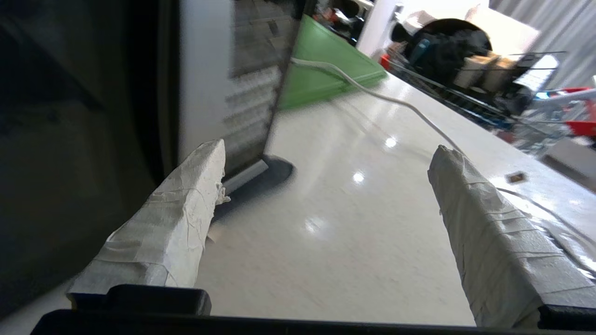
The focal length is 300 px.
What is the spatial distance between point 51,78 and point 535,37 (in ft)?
17.113

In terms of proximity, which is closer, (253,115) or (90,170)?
(90,170)

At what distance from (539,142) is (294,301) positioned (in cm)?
108.2

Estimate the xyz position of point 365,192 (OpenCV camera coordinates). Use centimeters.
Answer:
(9.1, 3.3, 40.9)

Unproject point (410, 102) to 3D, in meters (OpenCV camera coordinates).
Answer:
(0.241, -0.145, 0.649)

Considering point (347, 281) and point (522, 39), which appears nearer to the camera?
point (347, 281)

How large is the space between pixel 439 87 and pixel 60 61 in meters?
1.182

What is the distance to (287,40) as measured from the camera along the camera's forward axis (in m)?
0.230

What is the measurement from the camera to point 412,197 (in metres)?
0.429

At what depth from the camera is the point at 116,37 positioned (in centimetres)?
13.6

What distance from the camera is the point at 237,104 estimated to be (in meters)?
0.226

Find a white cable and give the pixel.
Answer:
(396, 99)

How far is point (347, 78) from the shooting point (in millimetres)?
571

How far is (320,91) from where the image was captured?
523mm

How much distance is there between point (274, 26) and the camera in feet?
0.691

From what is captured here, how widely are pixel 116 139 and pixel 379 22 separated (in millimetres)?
1699

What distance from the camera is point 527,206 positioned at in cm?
49.3

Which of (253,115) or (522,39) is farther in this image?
(522,39)
